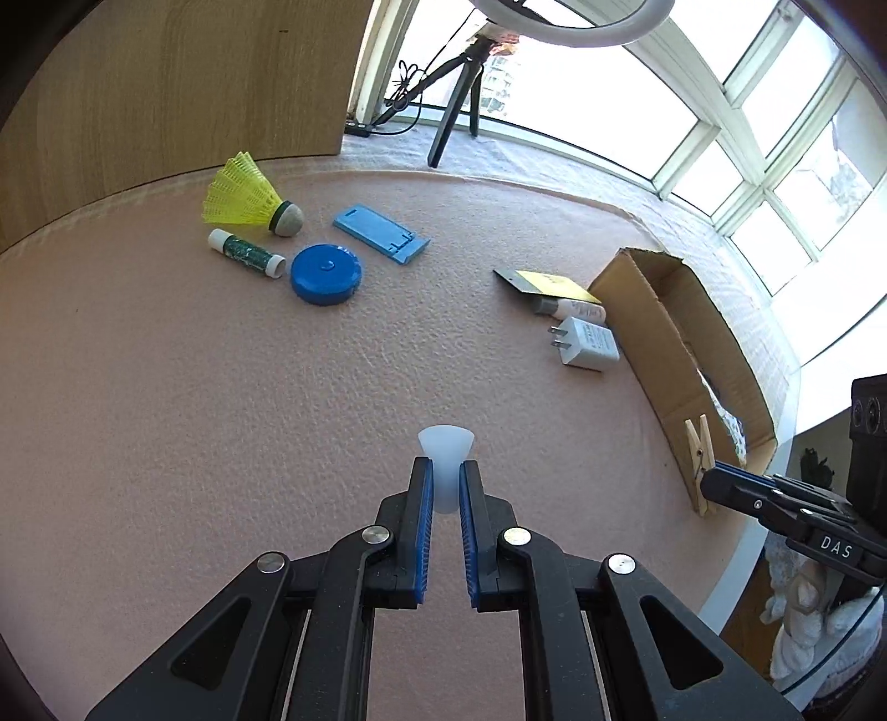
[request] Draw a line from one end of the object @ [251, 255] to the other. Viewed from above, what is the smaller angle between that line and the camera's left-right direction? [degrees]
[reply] About 19°
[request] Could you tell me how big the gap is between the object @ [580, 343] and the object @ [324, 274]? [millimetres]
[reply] About 147 mm
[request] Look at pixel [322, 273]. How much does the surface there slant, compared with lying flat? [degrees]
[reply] About 1°
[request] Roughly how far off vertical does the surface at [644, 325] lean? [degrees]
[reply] About 5°
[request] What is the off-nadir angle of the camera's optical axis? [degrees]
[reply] About 37°
